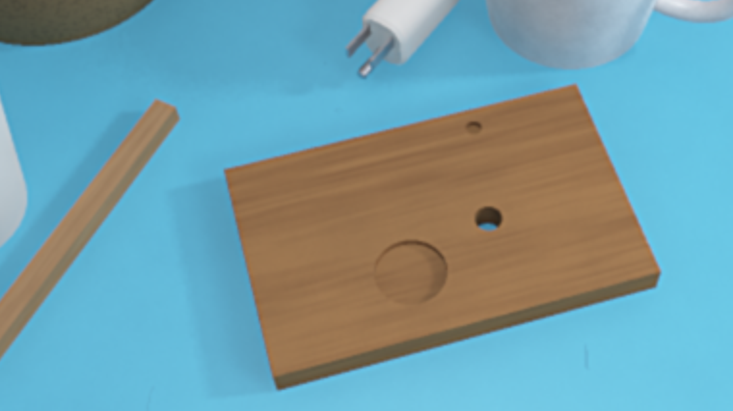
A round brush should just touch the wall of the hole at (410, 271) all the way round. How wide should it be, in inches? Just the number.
1
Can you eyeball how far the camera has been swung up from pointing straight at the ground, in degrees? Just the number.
32
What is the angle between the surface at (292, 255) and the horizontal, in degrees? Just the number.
0
